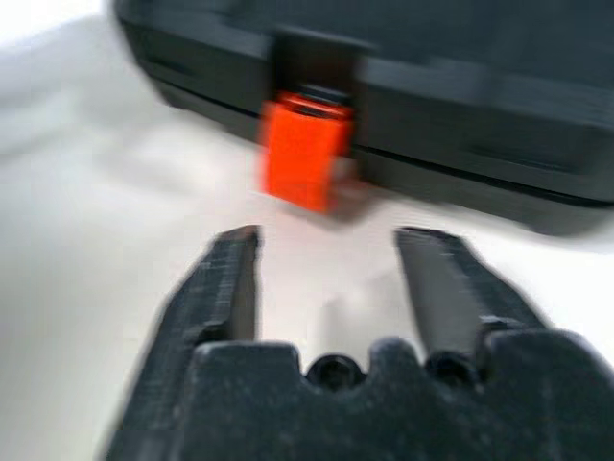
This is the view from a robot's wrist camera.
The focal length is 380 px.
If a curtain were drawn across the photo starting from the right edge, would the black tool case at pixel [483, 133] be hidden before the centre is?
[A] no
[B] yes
B
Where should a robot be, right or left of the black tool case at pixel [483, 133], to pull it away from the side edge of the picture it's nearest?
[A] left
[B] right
A
